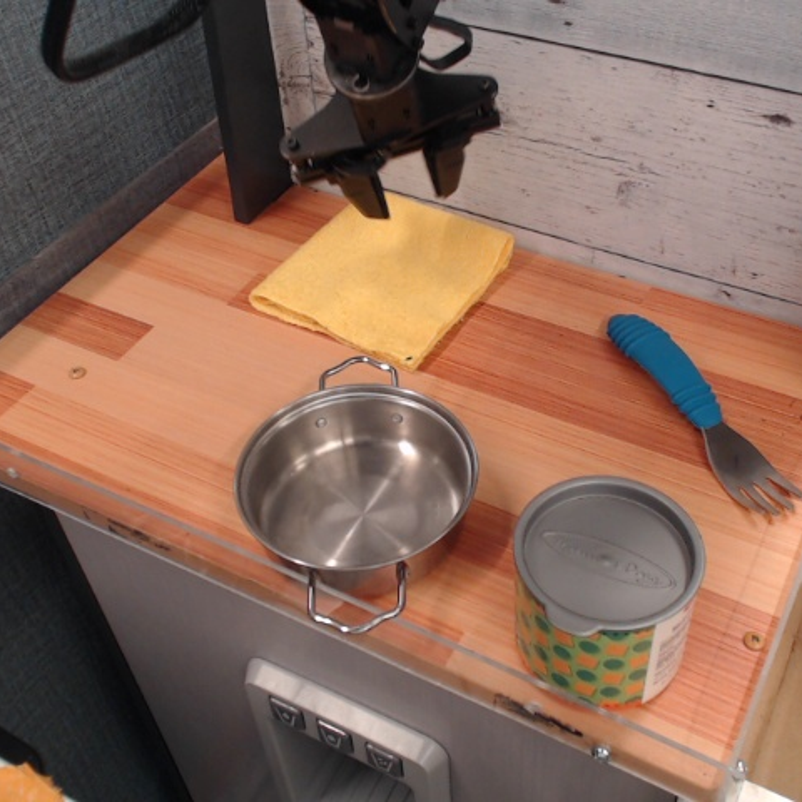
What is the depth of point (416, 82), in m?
0.47
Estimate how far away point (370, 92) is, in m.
0.42
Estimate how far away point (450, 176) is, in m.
0.51
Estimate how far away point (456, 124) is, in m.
0.48
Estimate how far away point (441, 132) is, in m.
0.48
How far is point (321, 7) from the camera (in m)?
0.39
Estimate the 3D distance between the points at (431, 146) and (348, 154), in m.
0.04
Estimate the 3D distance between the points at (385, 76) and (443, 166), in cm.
8.4
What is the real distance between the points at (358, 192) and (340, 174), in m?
0.02
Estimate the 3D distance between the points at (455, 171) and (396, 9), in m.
0.14
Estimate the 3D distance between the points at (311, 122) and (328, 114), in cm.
0.9
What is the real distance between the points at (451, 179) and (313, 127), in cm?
7.8
